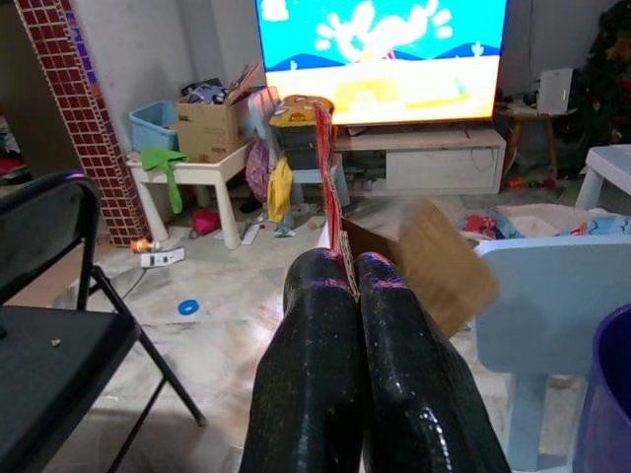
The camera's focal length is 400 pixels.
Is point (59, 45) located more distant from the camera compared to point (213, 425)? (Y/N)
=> Y.
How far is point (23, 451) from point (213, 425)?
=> Approximately 46.5 cm.
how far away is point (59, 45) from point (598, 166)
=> Approximately 181.7 cm.
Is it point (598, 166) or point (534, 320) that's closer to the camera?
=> Point (534, 320).
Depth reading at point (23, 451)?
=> Approximately 61.7 cm.
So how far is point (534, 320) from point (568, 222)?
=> Approximately 87.3 cm.
